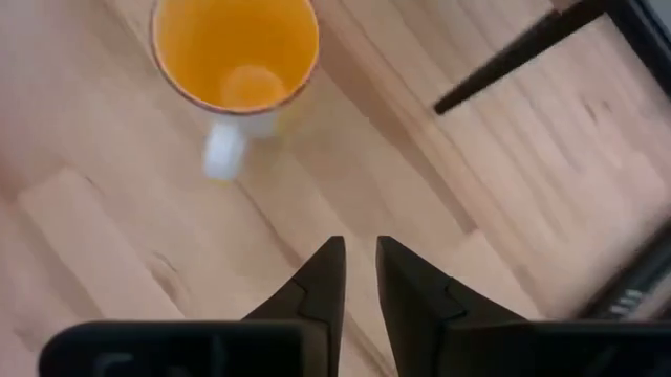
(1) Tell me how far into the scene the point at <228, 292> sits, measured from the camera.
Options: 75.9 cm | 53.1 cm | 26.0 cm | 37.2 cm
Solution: 26.0 cm
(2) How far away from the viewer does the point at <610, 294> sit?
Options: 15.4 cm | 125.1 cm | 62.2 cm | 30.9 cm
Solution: 30.9 cm
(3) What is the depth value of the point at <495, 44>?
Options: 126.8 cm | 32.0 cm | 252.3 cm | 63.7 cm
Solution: 32.0 cm
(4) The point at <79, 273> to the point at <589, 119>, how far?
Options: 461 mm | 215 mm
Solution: 461 mm
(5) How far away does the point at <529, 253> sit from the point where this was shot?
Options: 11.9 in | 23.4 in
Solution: 11.9 in
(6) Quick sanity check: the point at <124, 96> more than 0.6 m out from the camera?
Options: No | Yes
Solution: No
